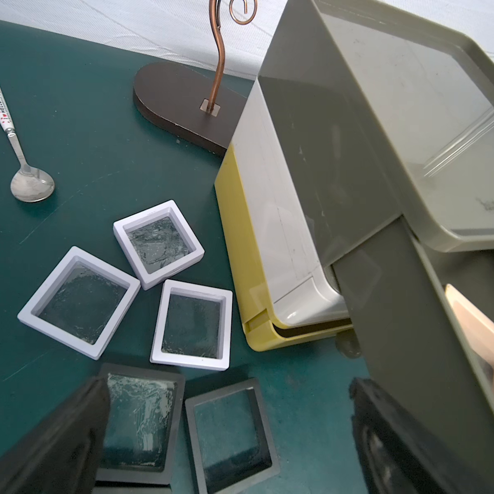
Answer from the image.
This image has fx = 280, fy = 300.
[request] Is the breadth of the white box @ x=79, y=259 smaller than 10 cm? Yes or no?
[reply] Yes
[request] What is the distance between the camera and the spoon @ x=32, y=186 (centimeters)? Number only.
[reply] 26.6
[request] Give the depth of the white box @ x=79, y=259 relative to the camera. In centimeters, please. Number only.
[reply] 25.2
